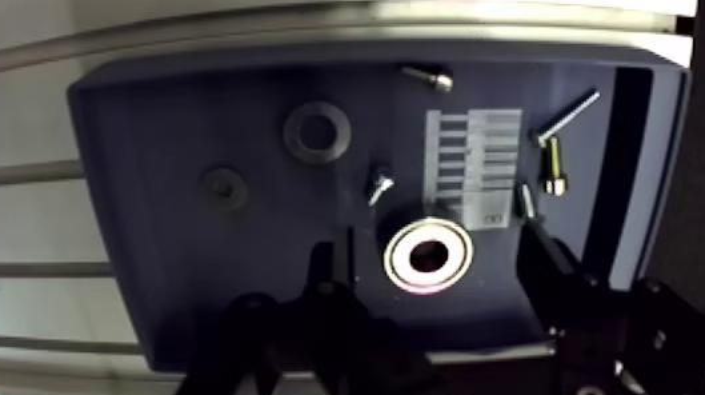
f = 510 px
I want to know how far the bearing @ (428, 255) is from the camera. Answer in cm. The bearing @ (428, 255) sits about 20.0cm away.
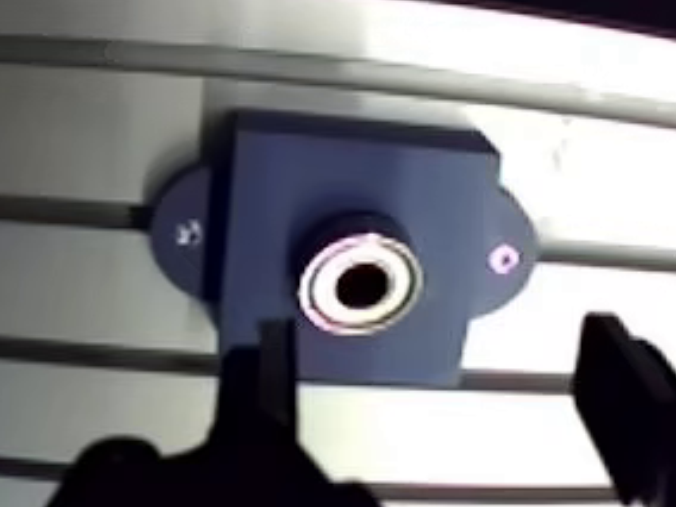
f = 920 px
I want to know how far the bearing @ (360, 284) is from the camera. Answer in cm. The bearing @ (360, 284) sits about 26.3cm away.
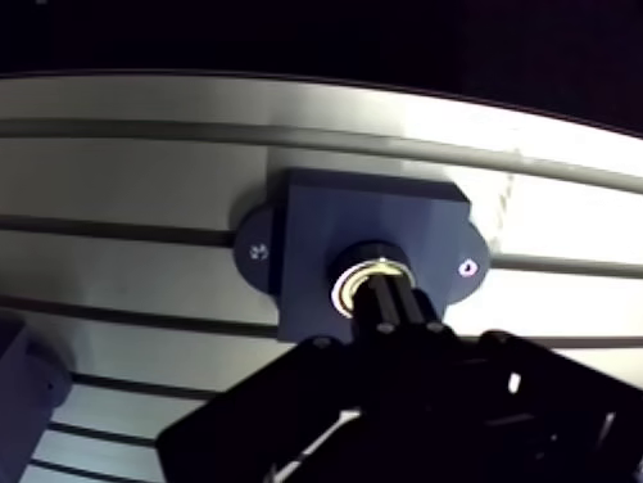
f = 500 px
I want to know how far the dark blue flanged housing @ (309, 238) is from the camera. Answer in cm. The dark blue flanged housing @ (309, 238) sits about 20.0cm away.
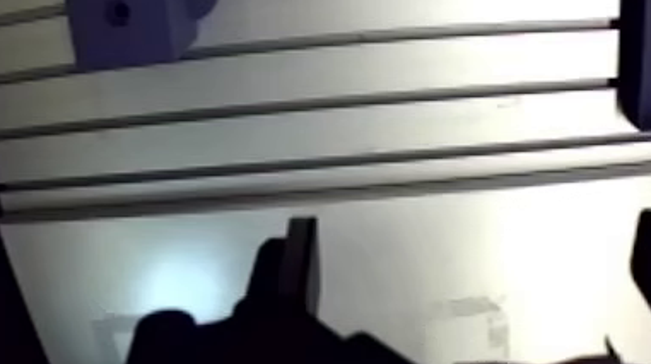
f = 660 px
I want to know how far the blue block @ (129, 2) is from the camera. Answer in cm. The blue block @ (129, 2) sits about 41.2cm away.
